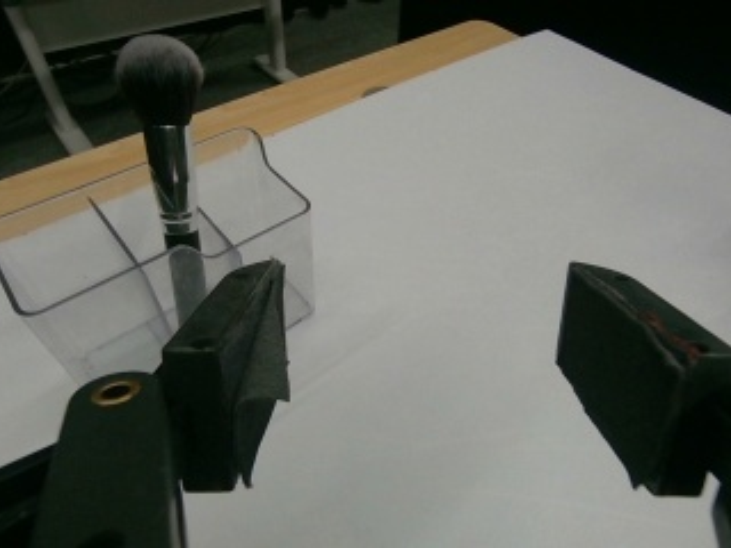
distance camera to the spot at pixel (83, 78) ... 178 centimetres.
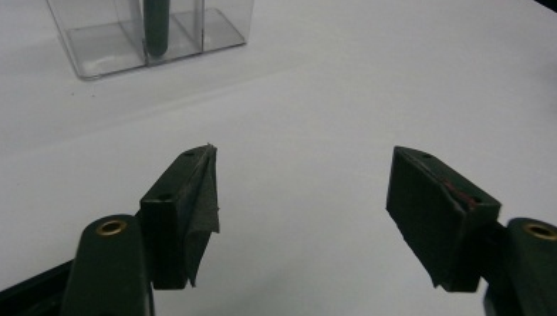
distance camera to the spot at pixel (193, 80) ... 22 centimetres.
